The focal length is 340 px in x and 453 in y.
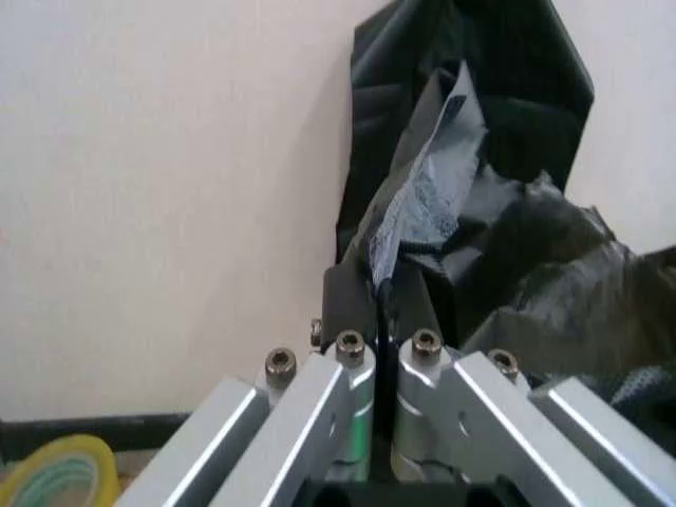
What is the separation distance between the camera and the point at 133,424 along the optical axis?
20.68 inches

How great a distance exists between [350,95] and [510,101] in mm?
188

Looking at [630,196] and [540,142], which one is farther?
[630,196]

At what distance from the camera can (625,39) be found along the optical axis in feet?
1.419

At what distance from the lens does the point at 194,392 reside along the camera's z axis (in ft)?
1.719

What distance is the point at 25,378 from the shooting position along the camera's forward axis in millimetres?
478

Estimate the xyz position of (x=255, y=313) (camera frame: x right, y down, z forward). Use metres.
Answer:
(-0.117, 0.061, 0.492)

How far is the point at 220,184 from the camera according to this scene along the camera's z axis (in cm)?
42.4

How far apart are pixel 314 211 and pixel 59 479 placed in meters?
0.406

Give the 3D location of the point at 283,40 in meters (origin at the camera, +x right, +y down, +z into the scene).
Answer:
(-0.059, -0.181, 0.380)

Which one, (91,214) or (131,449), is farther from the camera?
(131,449)

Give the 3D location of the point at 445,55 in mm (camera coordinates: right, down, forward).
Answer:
(119, -165, 370)

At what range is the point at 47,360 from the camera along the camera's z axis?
0.473 m

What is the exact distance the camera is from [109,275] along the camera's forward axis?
0.443 metres

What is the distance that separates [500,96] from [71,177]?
1.666 ft

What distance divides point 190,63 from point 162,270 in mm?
203

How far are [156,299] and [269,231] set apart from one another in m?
0.172

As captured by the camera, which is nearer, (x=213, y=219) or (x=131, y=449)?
(x=213, y=219)

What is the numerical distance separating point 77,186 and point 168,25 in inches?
7.18

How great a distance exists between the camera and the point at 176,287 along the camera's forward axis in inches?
18.21

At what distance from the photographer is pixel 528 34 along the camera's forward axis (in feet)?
1.240
